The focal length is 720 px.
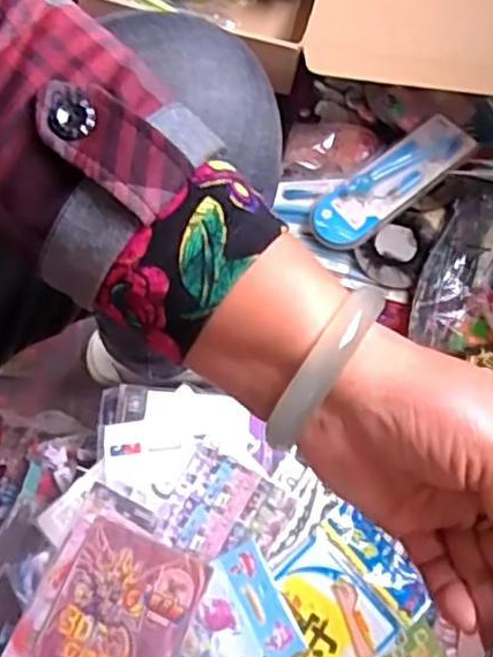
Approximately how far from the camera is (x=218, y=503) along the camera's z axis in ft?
2.193

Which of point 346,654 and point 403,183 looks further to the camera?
point 403,183

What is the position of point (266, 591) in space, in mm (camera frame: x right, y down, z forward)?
(16, 218, 645)

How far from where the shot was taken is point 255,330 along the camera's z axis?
277 millimetres

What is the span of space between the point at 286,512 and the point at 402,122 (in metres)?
0.461

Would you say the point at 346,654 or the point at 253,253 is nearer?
the point at 253,253

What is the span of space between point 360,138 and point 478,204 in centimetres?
15.8

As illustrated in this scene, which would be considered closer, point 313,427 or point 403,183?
point 313,427

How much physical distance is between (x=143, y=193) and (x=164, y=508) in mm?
450

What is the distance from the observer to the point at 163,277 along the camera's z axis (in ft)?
0.925

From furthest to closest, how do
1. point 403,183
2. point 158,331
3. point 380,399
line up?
point 403,183 > point 158,331 > point 380,399

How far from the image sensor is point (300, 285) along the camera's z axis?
0.278m

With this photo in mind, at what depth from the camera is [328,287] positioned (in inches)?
11.13

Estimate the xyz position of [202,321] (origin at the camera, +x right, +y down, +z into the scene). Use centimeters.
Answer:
(-1.7, -0.4, 28.3)

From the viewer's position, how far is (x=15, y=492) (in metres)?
0.751

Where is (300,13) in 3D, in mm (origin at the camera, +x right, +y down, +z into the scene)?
(75, -435, 947)

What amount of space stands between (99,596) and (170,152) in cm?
48.2

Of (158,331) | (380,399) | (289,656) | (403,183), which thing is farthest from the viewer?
(403,183)

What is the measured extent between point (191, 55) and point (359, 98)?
0.525 metres

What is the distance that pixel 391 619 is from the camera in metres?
0.654

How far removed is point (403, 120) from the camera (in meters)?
0.831

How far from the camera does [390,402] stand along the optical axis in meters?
0.264

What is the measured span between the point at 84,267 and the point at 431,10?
2.195 feet
